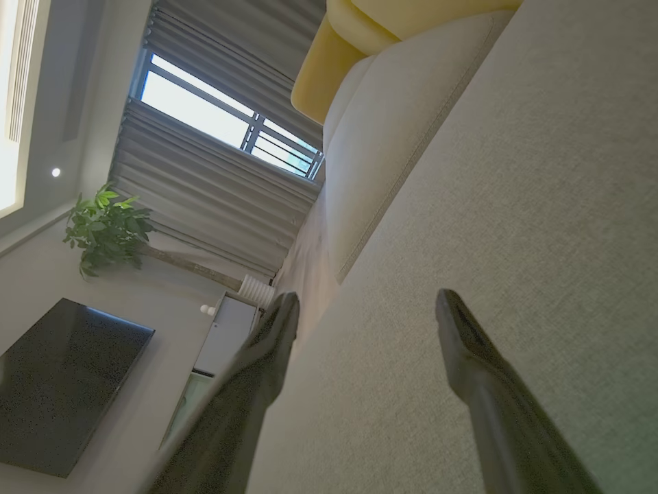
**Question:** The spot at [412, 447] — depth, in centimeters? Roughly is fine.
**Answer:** ~19 cm

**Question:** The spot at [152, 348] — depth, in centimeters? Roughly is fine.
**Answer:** ~286 cm

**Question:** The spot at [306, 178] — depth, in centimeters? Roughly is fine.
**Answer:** ~395 cm

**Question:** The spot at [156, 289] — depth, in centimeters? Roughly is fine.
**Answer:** ~343 cm

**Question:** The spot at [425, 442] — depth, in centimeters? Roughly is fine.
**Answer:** ~18 cm

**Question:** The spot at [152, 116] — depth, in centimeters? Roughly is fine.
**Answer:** ~367 cm

